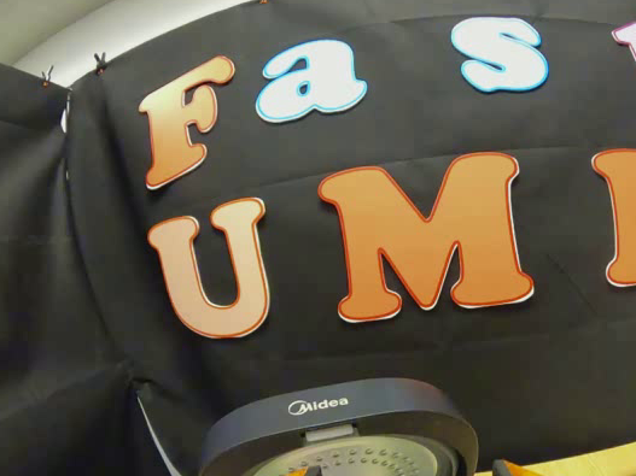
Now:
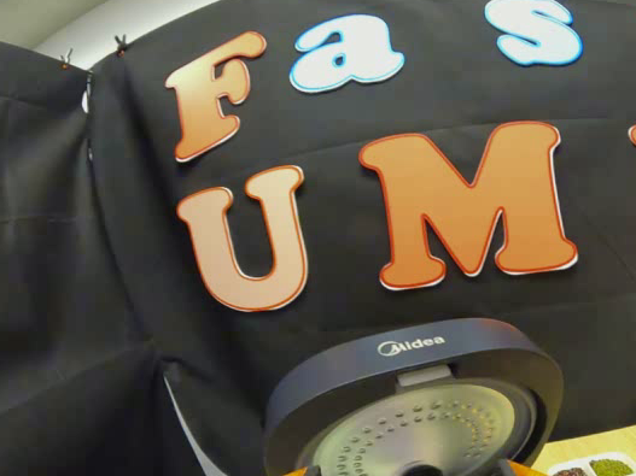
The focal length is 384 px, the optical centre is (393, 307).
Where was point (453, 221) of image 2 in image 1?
[409, 255]
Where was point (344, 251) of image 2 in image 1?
[305, 282]
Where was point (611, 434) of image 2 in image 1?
[569, 461]
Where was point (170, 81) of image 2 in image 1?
[143, 105]
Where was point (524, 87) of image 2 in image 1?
[486, 115]
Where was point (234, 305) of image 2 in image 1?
[202, 331]
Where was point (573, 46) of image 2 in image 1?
[539, 70]
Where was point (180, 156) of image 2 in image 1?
[150, 183]
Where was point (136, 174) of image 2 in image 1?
[111, 197]
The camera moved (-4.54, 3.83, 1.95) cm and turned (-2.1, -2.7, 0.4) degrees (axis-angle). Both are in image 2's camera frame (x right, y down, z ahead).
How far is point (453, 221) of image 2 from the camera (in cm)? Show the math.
Match in image 1: (409, 255)
Lens distortion: too large to triangulate
Estimated depth ≈ 64.8 cm
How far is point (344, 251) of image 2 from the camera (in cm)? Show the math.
Match in image 1: (305, 282)
Lens distortion: too large to triangulate
Estimated depth ≈ 71.2 cm
